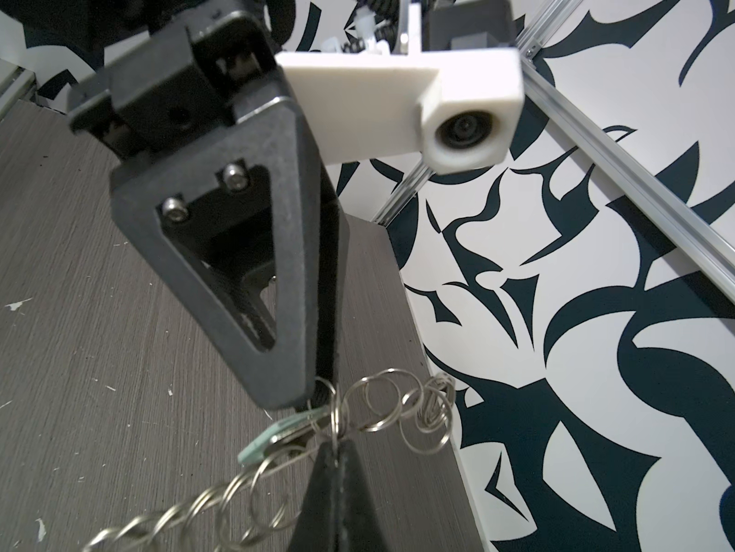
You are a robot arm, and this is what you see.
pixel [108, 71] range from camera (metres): 0.09
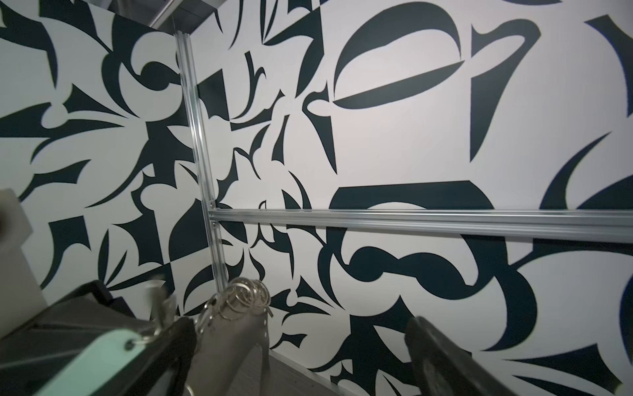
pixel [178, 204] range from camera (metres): 0.70
